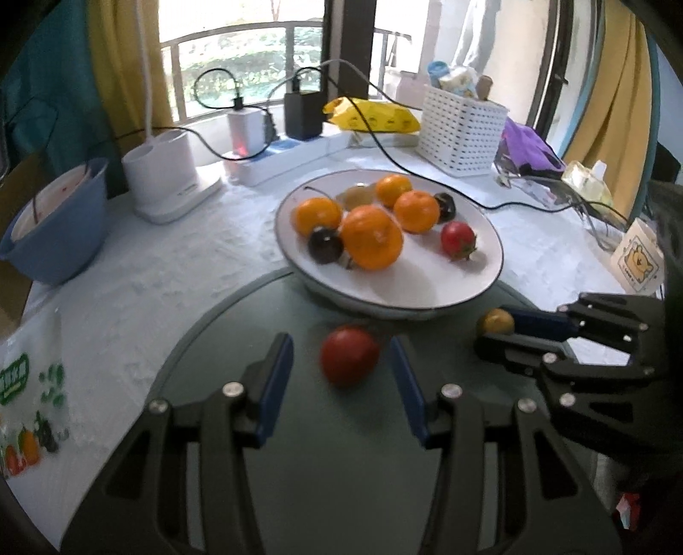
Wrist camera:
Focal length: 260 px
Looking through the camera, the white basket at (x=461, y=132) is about 270 millimetres away.
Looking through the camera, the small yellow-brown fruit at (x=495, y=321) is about 133 millimetres away.
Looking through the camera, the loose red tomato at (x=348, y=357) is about 124 millimetres away.
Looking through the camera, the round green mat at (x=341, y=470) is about 104 millimetres away.
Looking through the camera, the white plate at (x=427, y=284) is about 180 millimetres away.
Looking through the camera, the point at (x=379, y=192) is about 236 millimetres away.
